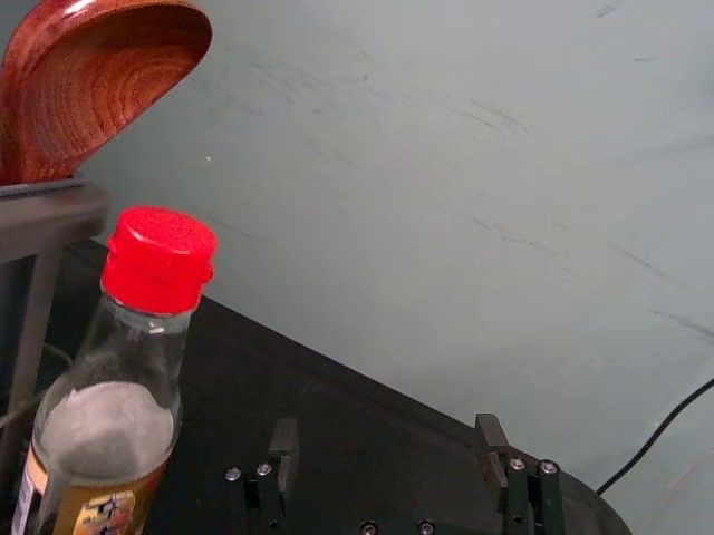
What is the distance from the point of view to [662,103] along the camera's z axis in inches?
22.17

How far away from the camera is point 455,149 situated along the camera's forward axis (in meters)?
0.623

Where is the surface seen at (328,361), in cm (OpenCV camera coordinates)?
(-2.6, 8.8, 41.4)

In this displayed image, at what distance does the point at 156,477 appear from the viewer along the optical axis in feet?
0.526

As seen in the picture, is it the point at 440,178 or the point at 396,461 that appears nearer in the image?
the point at 396,461

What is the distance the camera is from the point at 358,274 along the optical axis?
2.309 ft

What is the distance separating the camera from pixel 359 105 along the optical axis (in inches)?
24.63

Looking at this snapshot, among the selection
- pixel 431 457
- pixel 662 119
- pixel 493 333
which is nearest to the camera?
pixel 431 457

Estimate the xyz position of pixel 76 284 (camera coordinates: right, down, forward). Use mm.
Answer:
(-236, 14, 368)

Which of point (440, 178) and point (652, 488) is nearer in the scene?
point (440, 178)

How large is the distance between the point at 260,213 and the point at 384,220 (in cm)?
19.8

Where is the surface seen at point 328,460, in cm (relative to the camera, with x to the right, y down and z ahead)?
(-2.0, 13.6, 30.9)

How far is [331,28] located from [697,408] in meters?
0.787

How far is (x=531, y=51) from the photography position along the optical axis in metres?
0.569

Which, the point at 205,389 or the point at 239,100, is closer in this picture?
the point at 205,389

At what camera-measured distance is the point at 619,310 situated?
653 millimetres

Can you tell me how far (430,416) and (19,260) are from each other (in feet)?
1.133

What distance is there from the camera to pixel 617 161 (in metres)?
0.593

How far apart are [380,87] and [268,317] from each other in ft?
1.345

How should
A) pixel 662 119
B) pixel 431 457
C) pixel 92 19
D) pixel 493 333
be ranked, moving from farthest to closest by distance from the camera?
pixel 493 333 → pixel 662 119 → pixel 431 457 → pixel 92 19

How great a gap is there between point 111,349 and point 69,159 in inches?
2.57

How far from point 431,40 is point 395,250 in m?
0.296

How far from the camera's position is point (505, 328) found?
2.266 feet
